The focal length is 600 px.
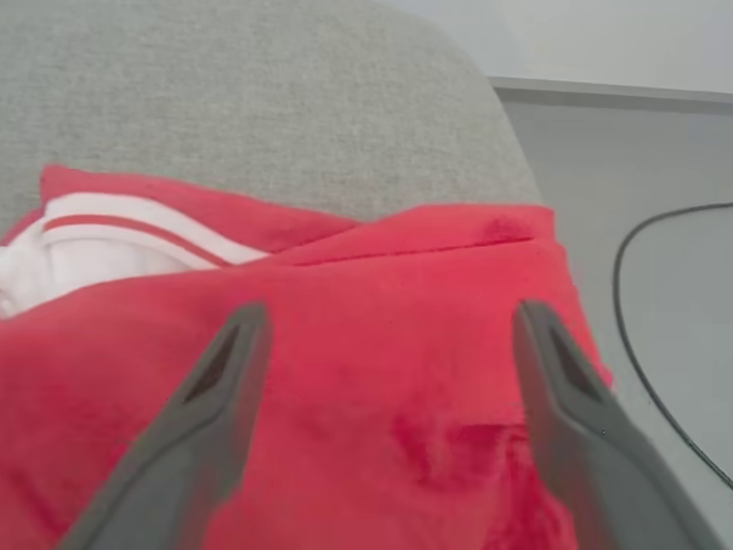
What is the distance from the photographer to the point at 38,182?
24.6 cm

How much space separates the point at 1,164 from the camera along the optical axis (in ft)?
0.806

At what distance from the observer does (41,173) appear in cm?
23.7

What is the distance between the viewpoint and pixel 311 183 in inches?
11.19

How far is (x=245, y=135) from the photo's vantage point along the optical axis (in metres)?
0.289

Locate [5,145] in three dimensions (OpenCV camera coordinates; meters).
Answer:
(-0.154, -0.055, 0.251)

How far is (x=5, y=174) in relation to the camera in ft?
0.800

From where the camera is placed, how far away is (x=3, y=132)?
0.832ft

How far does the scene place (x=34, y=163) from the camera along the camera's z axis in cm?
25.0

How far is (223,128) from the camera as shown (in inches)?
11.32
